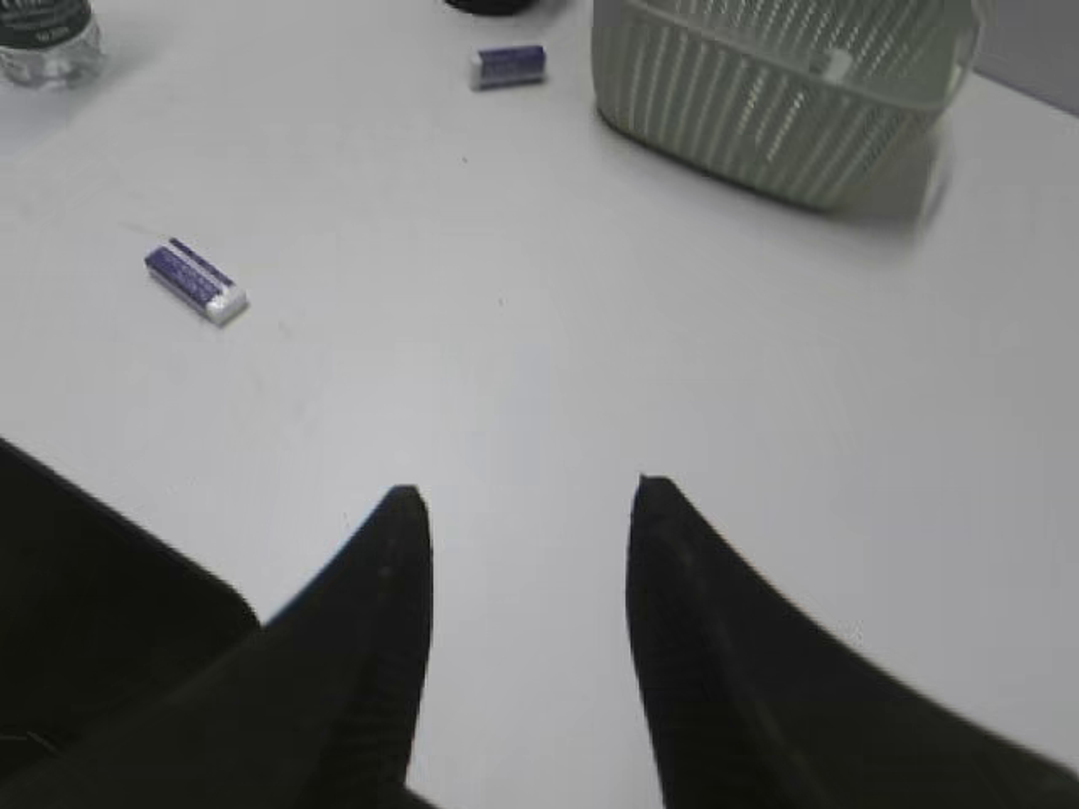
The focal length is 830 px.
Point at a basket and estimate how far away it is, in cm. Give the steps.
Position in the image: (757, 93)
Endpoints: (597, 111), (946, 111)
Size in the image = 946 − 597 = 349 px
Physical size ≈ 19.4 cm
Distance from the camera = focal length × physical size / size in the image = 830 × 19.4 / 349 = 46.1 cm
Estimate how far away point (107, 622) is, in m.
0.991
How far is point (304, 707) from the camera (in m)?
0.068
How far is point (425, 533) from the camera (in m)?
0.108
